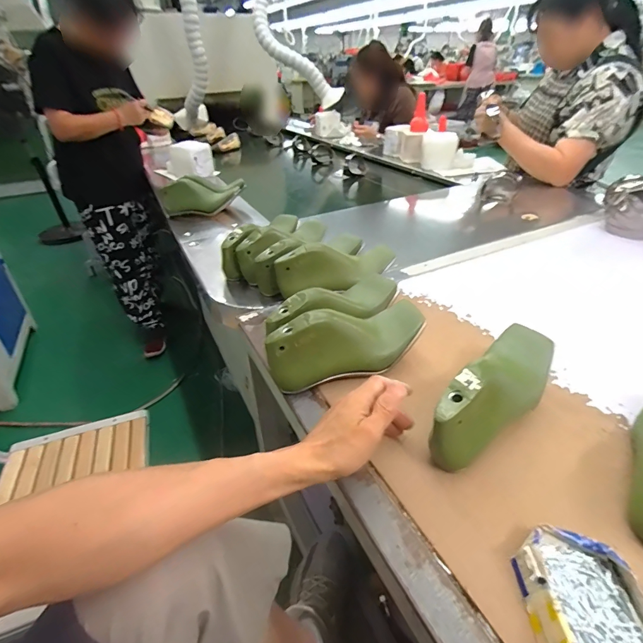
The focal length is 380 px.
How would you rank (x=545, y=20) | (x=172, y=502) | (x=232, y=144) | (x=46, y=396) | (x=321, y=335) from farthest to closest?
(x=232, y=144), (x=46, y=396), (x=545, y=20), (x=321, y=335), (x=172, y=502)

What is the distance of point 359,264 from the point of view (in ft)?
2.224

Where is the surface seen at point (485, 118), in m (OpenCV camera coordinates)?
(0.531, -0.658, 1.229)

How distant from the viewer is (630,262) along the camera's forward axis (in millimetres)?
813

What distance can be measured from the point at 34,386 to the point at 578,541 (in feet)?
6.230

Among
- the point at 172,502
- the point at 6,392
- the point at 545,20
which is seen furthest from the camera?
the point at 6,392

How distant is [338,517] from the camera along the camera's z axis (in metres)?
0.731

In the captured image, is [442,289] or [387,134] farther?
[387,134]

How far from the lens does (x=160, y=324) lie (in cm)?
176.9

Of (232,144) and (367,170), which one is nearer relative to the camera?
(367,170)

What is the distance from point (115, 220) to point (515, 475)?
163.9cm

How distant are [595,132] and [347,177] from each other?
820mm

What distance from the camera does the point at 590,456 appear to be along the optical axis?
40.5cm

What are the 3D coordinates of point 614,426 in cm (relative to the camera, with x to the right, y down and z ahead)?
(34.0, 12.2, 44.1)

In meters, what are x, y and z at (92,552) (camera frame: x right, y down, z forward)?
(-0.151, 0.153, 0.250)

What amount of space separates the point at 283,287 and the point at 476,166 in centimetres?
113.5

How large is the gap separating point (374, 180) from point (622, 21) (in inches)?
35.23

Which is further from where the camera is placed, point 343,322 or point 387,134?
point 387,134

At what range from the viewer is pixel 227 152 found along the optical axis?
202.2 centimetres

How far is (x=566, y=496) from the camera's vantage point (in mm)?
370

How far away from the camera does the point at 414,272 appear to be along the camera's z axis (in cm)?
76.7

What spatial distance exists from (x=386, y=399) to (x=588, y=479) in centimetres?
22.3

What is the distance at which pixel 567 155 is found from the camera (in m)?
1.193
